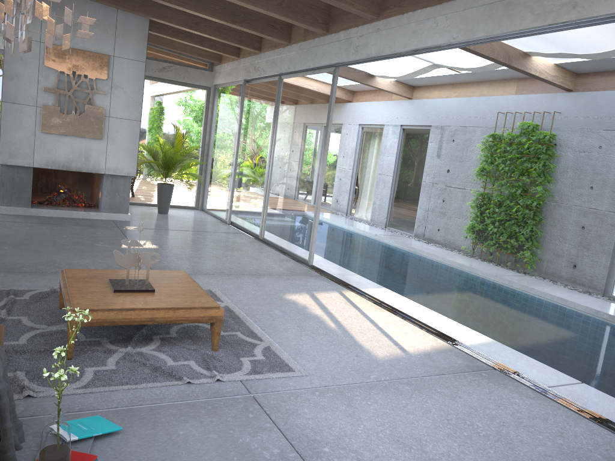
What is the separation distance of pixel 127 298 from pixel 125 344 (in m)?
0.34

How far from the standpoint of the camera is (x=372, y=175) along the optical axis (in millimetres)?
13610

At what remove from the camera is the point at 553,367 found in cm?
479

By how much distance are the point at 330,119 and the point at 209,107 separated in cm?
512

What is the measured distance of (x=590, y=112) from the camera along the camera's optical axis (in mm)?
8310

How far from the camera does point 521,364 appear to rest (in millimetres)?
4583

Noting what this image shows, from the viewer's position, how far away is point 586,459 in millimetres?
3098

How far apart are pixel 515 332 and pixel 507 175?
4.49 meters

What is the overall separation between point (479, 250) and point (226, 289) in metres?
6.12

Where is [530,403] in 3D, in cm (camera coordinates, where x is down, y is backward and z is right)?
(123, -378, 158)

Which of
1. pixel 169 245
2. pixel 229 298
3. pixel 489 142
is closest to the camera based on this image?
pixel 229 298

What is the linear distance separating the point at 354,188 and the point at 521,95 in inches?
220

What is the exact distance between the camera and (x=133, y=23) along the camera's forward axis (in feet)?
28.3

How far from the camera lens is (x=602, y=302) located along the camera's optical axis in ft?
24.7

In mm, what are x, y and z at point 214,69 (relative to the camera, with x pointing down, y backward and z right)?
(-3435, -11344, -1976)

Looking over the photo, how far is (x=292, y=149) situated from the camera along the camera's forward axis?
8183 mm

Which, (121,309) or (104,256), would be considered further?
(104,256)

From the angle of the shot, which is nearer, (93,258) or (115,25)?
(93,258)

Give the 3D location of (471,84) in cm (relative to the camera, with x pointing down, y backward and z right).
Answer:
(-294, -1072, 331)

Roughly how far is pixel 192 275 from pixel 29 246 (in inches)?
82.9

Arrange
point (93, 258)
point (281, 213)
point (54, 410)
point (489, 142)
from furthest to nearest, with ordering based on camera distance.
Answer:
point (489, 142) > point (281, 213) > point (93, 258) > point (54, 410)

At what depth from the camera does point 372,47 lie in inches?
241

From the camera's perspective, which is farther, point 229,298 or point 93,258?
point 93,258
